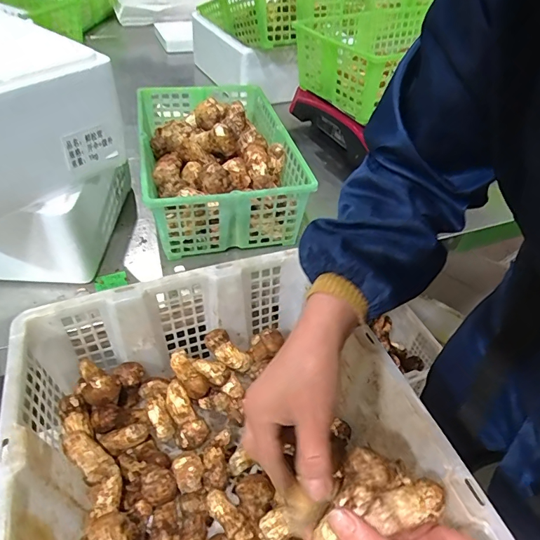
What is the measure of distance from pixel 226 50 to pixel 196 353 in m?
0.906

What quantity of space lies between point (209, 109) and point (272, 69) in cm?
28.7

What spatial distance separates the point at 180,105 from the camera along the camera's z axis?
0.708 meters

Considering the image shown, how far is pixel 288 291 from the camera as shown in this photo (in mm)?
567

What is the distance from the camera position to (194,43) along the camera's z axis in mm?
1054

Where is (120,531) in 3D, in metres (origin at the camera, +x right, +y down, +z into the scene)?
(-0.130, 0.227, 0.363)

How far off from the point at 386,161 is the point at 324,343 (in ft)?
0.548

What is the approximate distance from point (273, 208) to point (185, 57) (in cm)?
74.4

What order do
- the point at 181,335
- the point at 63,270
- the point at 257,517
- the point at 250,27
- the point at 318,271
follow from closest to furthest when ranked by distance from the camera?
1. the point at 318,271
2. the point at 257,517
3. the point at 63,270
4. the point at 181,335
5. the point at 250,27

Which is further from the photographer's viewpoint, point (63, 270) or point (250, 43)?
point (250, 43)

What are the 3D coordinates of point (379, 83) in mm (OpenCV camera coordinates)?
(161, -274, 612)

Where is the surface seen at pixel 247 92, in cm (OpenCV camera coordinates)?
(-3.9, -31.2, 73.4)

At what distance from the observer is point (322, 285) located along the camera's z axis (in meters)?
0.333

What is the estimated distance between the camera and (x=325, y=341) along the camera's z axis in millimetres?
308

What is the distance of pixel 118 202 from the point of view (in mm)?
590

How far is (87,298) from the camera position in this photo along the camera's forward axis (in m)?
0.460

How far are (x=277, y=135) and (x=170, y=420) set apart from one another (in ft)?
1.412

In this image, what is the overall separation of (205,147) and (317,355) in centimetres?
41.5

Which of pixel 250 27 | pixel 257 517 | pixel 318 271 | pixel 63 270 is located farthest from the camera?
pixel 250 27

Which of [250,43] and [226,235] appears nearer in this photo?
[226,235]

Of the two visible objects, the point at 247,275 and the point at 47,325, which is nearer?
the point at 47,325

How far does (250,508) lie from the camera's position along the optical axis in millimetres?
441

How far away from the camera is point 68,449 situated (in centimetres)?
43.1
